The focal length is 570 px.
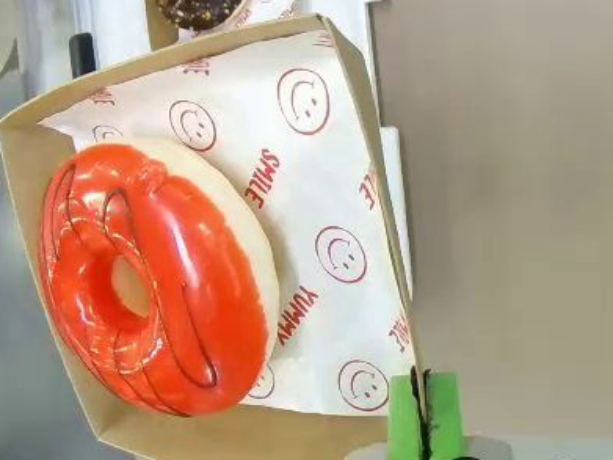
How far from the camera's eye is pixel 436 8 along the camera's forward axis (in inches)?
16.19

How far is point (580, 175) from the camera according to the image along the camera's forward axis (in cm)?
40.9

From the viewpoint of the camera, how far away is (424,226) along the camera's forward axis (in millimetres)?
471

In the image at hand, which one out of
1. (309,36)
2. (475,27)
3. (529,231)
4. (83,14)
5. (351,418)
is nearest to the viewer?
(309,36)

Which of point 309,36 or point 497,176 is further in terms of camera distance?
point 497,176

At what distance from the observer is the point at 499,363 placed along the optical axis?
483 millimetres

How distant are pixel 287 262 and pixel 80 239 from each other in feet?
0.222

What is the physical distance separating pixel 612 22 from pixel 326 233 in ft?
1.092

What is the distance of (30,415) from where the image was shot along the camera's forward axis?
2.316 metres

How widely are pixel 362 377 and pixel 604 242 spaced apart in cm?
32.0

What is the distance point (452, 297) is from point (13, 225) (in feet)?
6.304

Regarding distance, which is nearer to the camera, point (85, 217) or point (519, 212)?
point (85, 217)

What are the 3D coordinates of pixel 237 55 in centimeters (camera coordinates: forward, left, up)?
(16.3, 2.1, 5.1)

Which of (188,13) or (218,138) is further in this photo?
(188,13)

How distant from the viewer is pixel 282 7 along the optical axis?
43.8 centimetres

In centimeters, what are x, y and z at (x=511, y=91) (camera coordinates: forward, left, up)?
(41.0, -15.6, 10.8)

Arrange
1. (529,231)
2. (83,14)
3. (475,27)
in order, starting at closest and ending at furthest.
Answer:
(475,27)
(529,231)
(83,14)

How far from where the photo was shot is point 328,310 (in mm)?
183

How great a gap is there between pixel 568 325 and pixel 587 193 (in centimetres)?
11.9

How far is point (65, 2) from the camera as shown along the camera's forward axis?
51.9 cm

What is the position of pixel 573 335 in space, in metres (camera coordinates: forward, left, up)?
(0.449, -0.230, -0.091)

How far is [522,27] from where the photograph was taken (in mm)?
391

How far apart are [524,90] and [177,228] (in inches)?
13.54
